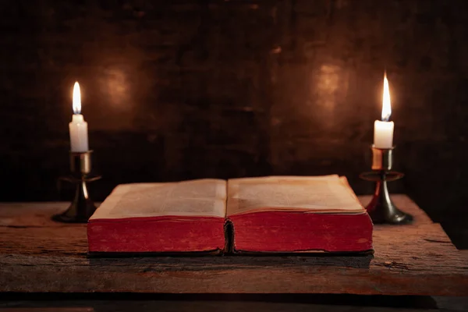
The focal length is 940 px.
> Work out how long the candle holder at (381,190) is. Give it in centimeters.
9.0
